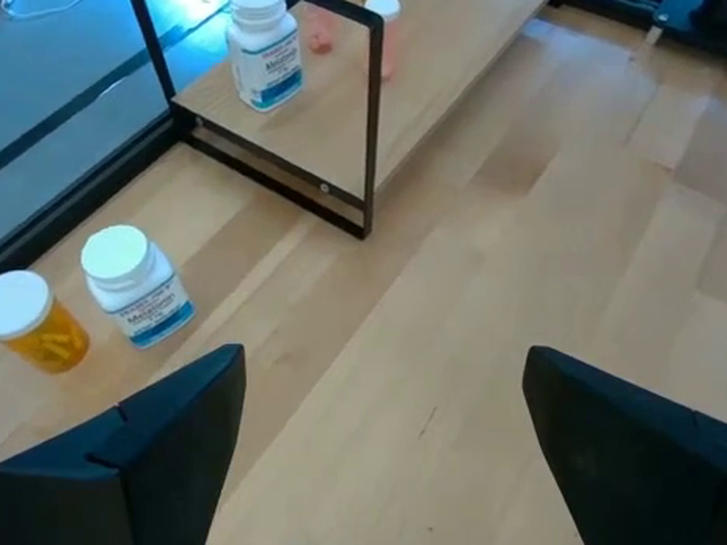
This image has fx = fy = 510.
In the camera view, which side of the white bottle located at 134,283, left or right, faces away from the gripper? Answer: Left.
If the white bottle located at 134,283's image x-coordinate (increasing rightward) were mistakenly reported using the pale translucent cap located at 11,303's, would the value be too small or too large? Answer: Too small.
